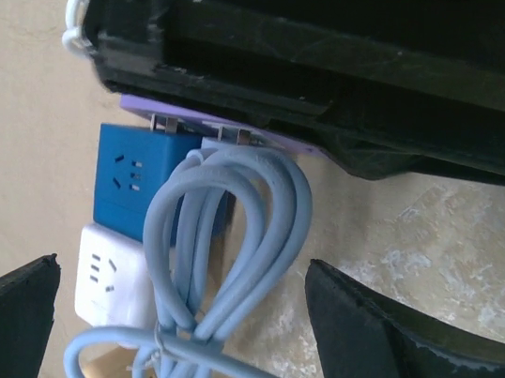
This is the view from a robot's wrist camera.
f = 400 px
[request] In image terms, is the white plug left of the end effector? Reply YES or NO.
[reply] YES
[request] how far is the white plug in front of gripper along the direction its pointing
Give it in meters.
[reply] Roughly 0.023 metres
